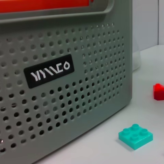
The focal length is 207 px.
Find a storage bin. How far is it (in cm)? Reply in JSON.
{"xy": [68, 103], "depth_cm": 25.2}
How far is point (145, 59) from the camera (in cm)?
67.1
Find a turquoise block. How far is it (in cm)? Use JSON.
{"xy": [135, 135], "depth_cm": 26.0}
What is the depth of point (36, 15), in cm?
45.2
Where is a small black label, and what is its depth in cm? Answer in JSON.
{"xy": [49, 70], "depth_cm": 22.2}
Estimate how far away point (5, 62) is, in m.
0.190
